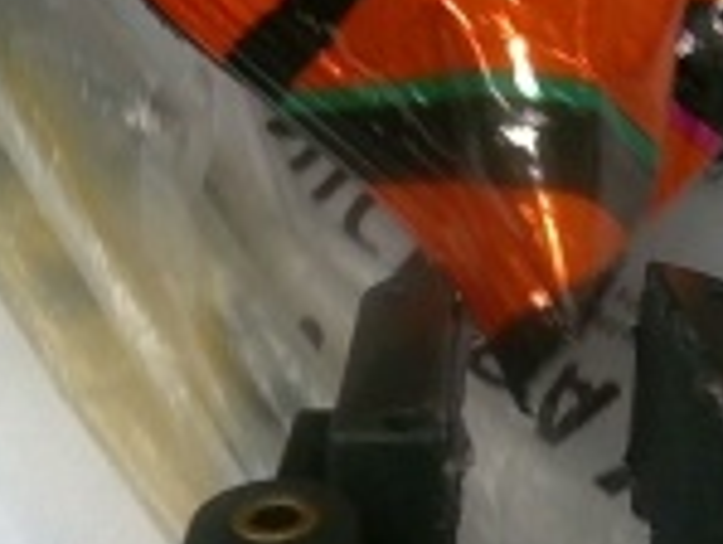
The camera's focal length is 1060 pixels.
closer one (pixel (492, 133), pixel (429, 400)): Pixel (429, 400)
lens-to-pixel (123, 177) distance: 18cm
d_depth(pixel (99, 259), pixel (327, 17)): 5cm
